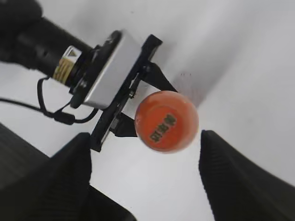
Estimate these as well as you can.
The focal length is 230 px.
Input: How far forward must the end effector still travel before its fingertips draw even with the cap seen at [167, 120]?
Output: ~3 cm
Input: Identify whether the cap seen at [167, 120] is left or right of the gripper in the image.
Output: right
